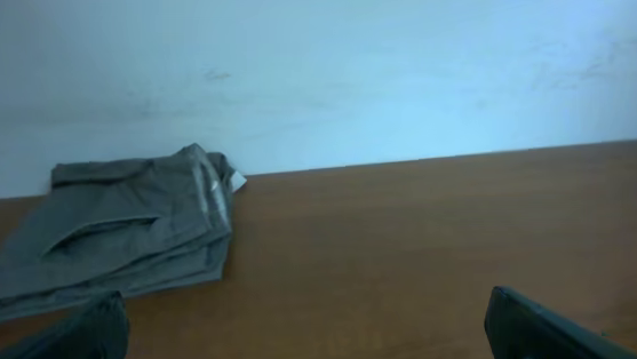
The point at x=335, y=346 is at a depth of 320 mm.
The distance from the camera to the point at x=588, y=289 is 372 mm.
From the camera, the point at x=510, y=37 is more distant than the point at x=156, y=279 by 236 mm.
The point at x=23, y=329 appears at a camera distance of 343 mm.
